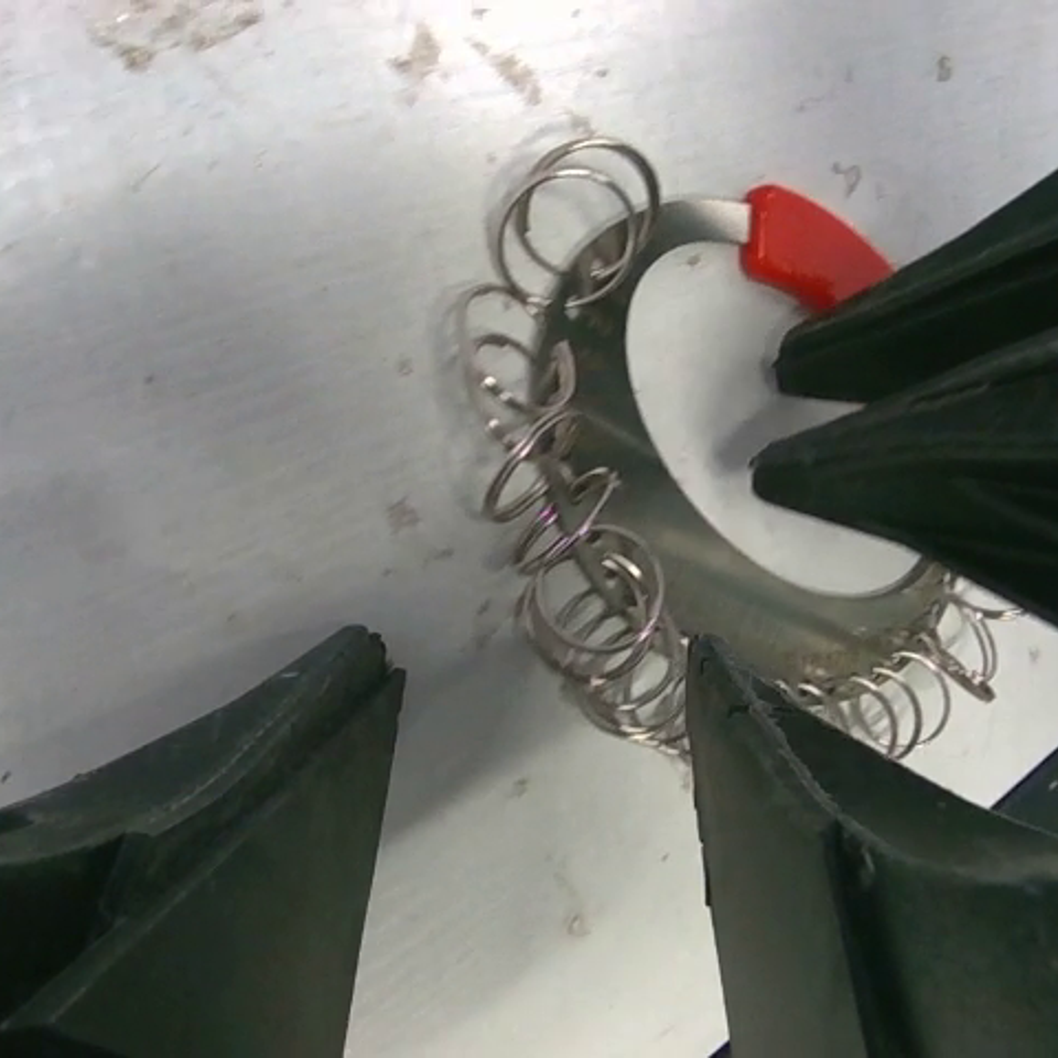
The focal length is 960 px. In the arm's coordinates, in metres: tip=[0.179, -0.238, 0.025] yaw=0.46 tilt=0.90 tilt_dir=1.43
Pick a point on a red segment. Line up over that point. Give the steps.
Red segment: at (807, 254)
Going straight down, the gripper lands at: (478, 624)
Gap right in the image: about 0.070 m
Gap up in the image: about 0.065 m
Image right, in the arm's axes = (cos(yaw), sin(yaw)) = (cos(0.46), sin(0.46)) = (0.896, 0.444)
Image up, in the arm's axes = (-sin(yaw), cos(yaw)) = (-0.444, 0.896)
Move = gap right * image right + gap up * image up = 0.070 * (0.896, 0.444) + 0.065 * (-0.444, 0.896) = (0.034, 0.089) m
Target = tip + move = (0.179, -0.238) + (0.034, 0.089) = (0.213, -0.149) m
Length of the move = sqrt(0.034^2 + 0.089^2) = 0.095 m
Already lined up (within 0.02 m)? 0.095 >= 0.02, so no
